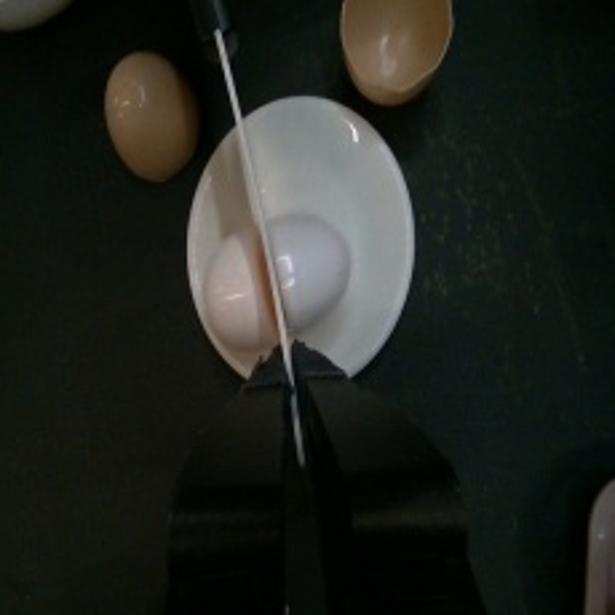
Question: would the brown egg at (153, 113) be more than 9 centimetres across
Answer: no

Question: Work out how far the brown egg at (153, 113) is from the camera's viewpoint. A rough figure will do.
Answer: 19 centimetres

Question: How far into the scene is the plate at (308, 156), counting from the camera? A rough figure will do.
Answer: 19 centimetres

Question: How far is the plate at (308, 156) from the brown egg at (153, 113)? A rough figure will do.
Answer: 7 centimetres

